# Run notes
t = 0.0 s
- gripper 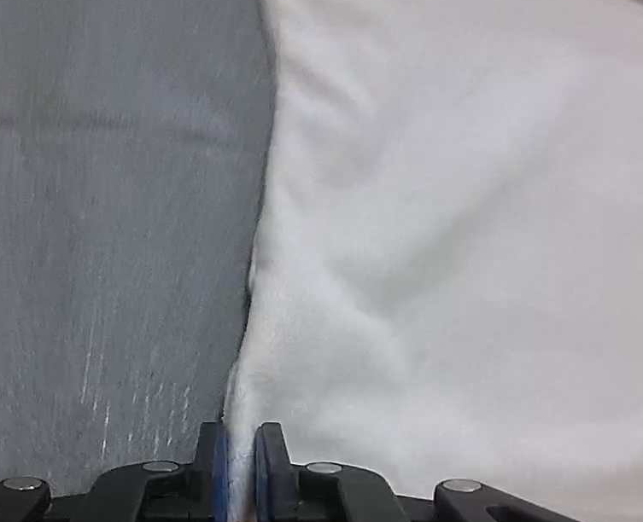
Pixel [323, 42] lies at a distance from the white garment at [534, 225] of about 11.6 centimetres.
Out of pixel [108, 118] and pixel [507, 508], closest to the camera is pixel [507, 508].
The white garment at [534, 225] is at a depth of 24.1 centimetres.
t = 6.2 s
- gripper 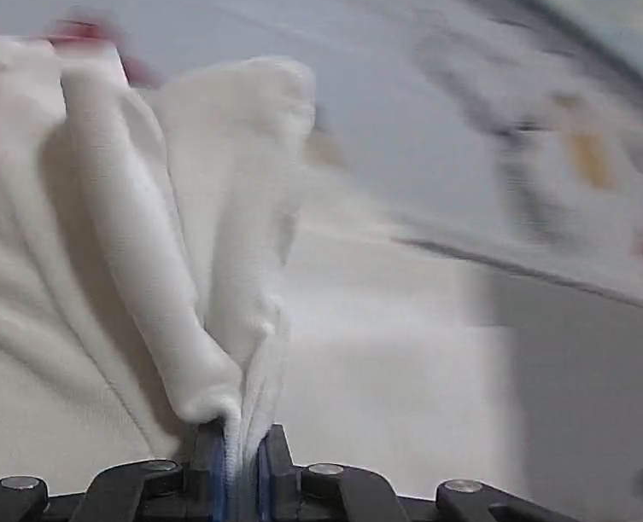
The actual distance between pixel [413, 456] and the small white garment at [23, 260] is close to 20.4 centimetres.
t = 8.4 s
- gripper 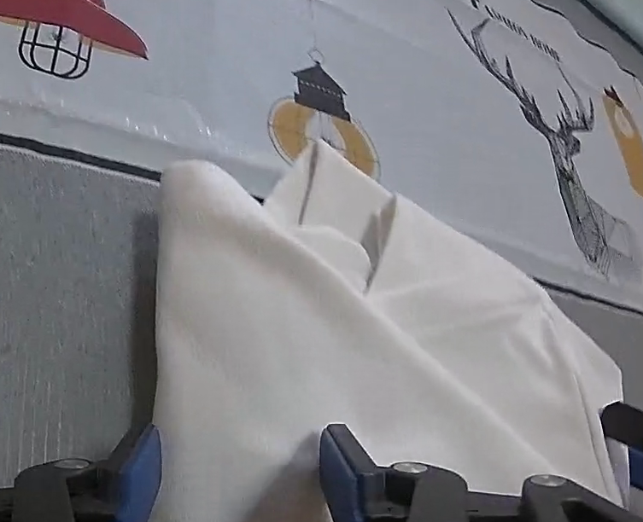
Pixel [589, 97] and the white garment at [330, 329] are 46.8 centimetres apart.
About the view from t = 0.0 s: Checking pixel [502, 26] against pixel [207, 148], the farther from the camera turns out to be pixel [502, 26].
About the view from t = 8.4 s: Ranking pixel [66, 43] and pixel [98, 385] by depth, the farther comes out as pixel [66, 43].
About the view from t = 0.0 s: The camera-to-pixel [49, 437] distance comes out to 17.0 centimetres.
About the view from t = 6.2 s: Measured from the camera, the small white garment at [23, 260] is 18.9 centimetres away.
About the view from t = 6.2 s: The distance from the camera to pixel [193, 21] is 37.1 centimetres.
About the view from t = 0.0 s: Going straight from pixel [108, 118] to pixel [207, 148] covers 4.0 centimetres.
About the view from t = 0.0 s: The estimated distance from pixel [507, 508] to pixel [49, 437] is 13.6 centimetres.
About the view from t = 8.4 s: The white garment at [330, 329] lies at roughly 18.2 centimetres from the camera.
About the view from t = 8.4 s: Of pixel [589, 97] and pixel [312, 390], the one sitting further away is pixel [589, 97].
